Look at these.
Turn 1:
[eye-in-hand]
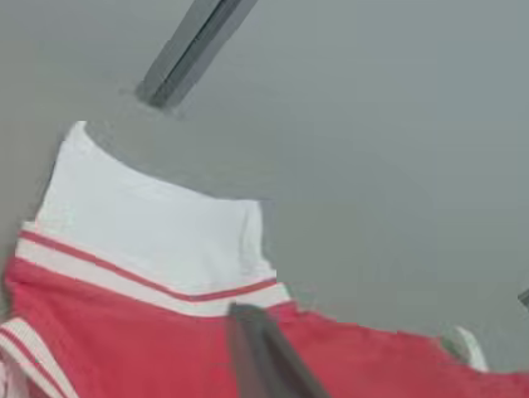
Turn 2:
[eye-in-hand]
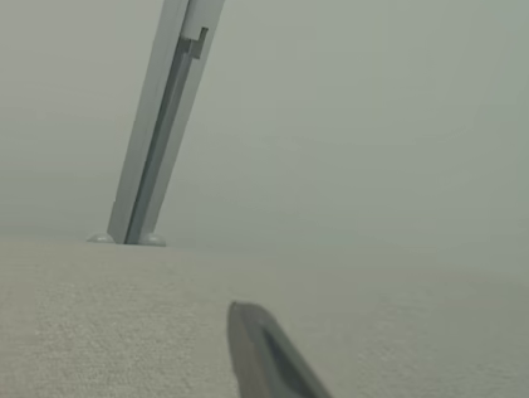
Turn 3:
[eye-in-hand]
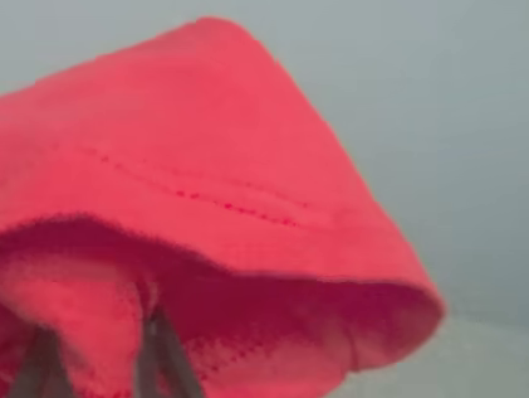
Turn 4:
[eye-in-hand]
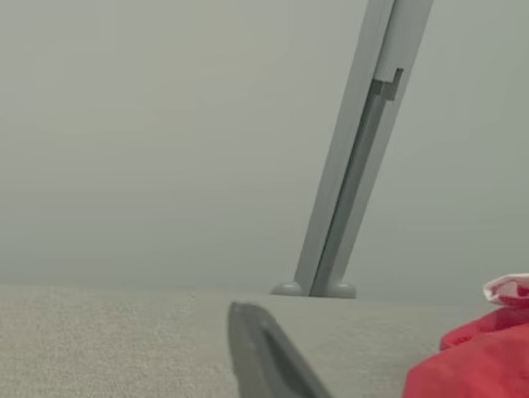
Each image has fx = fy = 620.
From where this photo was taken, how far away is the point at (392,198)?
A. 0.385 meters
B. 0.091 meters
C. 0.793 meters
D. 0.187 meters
C
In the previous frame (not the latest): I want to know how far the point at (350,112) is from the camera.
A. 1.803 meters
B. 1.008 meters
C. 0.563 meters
C
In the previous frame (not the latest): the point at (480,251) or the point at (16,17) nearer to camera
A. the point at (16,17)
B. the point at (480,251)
A
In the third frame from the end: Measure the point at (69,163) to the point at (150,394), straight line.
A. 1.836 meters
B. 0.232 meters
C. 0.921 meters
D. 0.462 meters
D
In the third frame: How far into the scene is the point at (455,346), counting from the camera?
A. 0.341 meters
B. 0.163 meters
A
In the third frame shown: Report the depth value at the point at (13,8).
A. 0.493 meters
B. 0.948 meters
A
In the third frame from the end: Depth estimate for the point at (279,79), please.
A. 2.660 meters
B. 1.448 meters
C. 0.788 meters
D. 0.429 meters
C
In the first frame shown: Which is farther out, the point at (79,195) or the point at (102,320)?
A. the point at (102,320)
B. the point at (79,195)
B
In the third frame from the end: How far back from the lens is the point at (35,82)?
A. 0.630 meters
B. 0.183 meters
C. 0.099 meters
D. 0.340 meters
A
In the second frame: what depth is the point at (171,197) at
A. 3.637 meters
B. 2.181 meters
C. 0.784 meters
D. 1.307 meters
C
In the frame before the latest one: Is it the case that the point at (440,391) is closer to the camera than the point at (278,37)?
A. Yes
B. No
A
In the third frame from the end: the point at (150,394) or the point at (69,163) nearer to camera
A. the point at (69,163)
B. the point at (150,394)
B
